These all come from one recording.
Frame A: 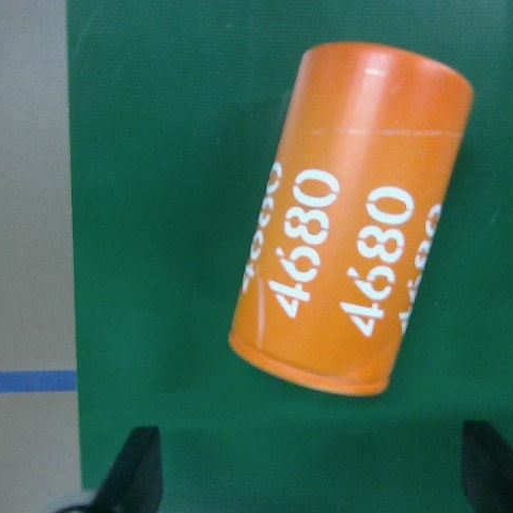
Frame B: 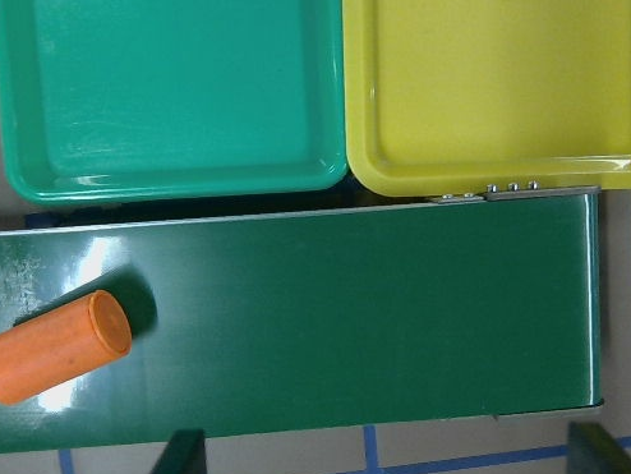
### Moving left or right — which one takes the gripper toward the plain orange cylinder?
left

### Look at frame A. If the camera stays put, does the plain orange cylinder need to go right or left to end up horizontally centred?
left

